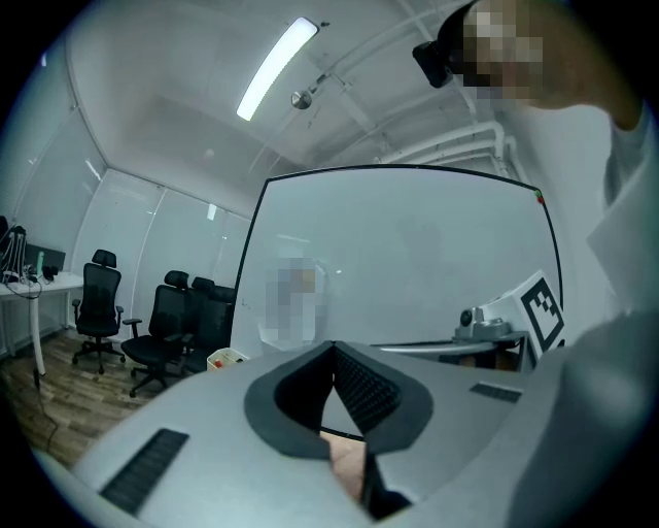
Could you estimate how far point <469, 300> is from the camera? 30.9 centimeters.
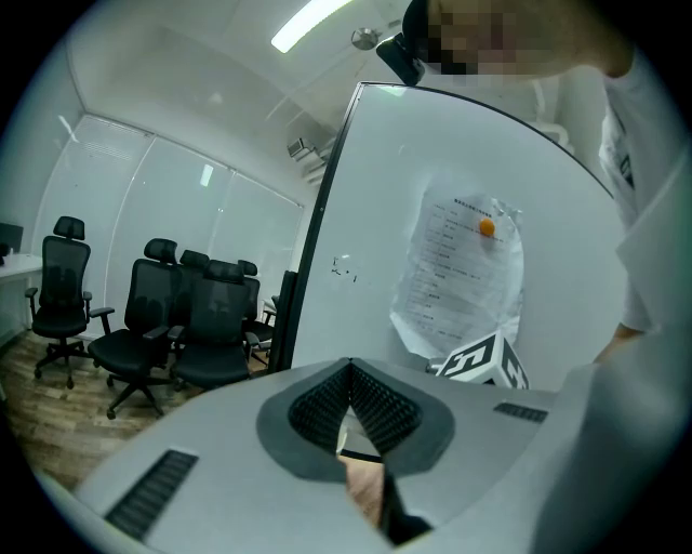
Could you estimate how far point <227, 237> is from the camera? 173.8 centimeters.
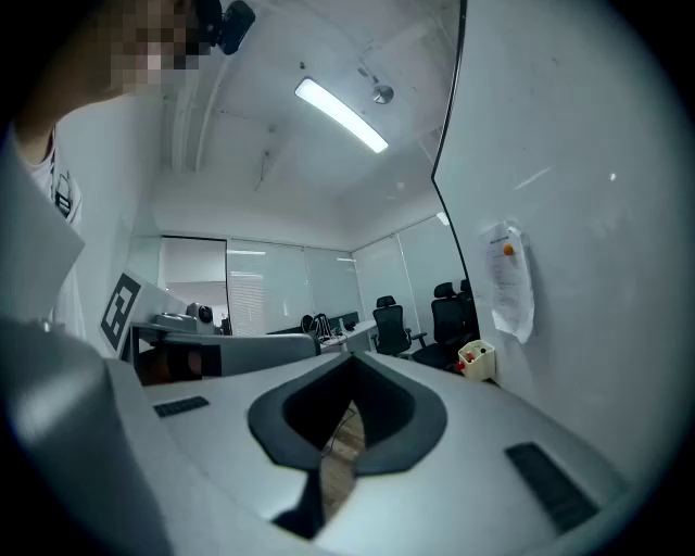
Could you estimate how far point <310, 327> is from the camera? 218.8 centimeters.
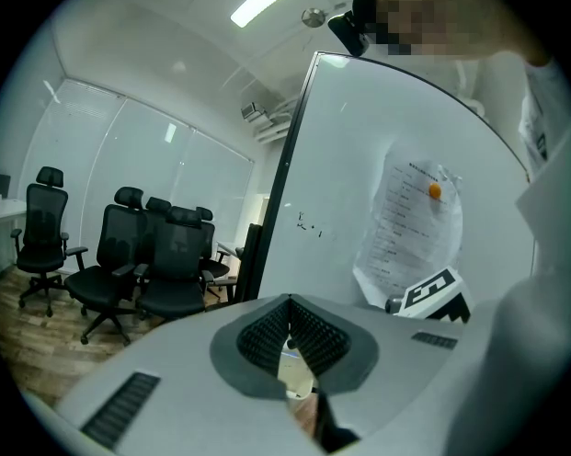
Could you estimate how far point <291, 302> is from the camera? 10.0 centimeters.
